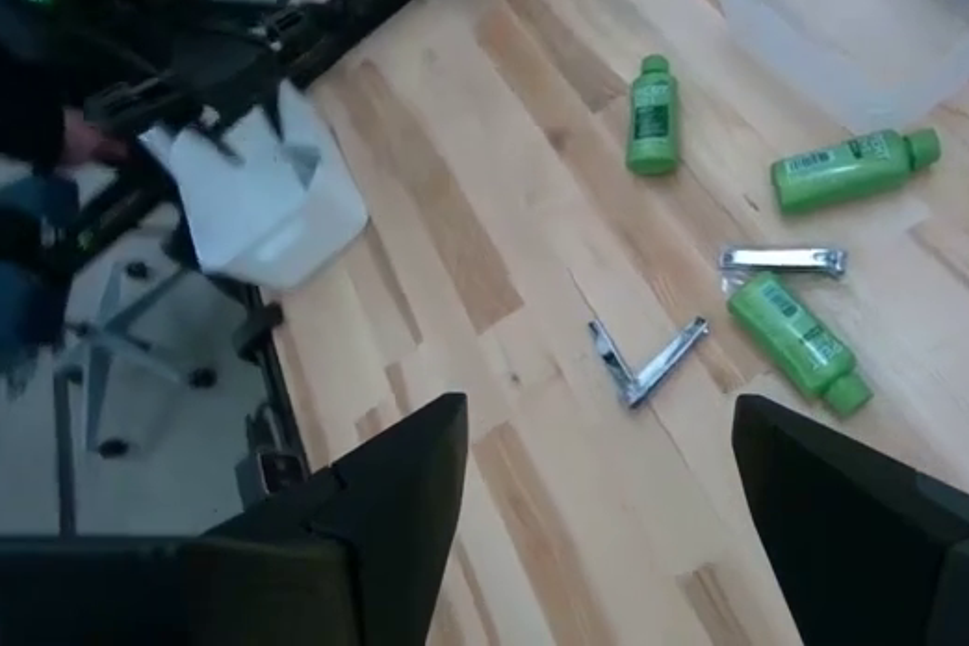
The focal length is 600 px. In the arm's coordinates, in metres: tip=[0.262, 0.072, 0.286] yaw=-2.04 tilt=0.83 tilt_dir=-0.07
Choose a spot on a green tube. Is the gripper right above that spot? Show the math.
Green tube: at (801, 346)
Where the gripper would land: (758, 517)
Gap right in the image ~ 0.040 m
Gap up in the image ~ 0.096 m
Image right, in the arm's axes = (cos(yaw), sin(yaw)) = (cos(-2.04), sin(-2.04)) = (-0.452, -0.892)
Image up, in the arm's axes = (-sin(yaw), cos(yaw)) = (0.892, -0.452)
Move = gap right * image right + gap up * image up = 0.040 * (-0.452, -0.892) + 0.096 * (0.892, -0.452) = (0.068, -0.079) m
New position = tip + move = (0.262, 0.072) + (0.068, -0.079) = (0.330, -0.007) m
Length of the move = sqrt(0.068**2 + (-0.079)**2) = 0.104 m
Lined up (within 0.02 m)? 0.104 >= 0.02, so no
